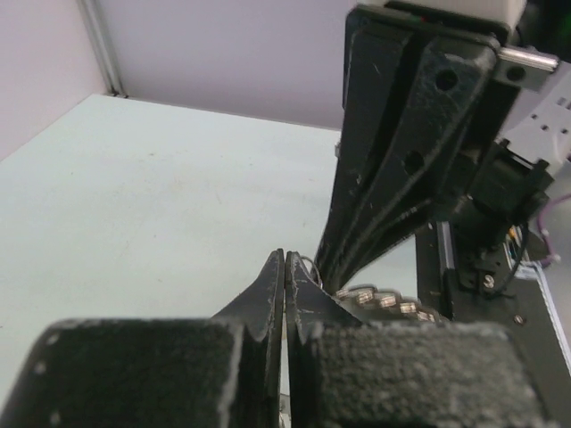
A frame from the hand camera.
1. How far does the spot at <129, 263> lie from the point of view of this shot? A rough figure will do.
roughly 46 cm
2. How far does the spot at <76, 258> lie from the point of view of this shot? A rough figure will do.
roughly 46 cm
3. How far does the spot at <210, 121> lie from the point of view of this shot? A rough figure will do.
roughly 72 cm
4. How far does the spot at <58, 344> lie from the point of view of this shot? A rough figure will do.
roughly 3 cm
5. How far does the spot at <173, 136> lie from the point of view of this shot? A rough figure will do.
roughly 67 cm
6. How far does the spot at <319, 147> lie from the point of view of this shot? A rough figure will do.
roughly 67 cm
